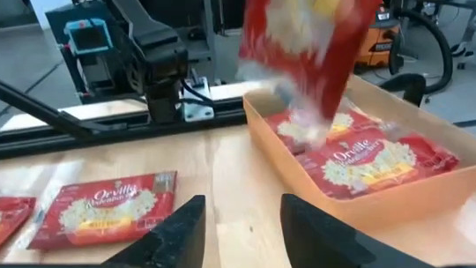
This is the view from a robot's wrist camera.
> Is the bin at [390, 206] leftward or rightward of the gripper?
right
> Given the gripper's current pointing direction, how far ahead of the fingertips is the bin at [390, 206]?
5.0 in
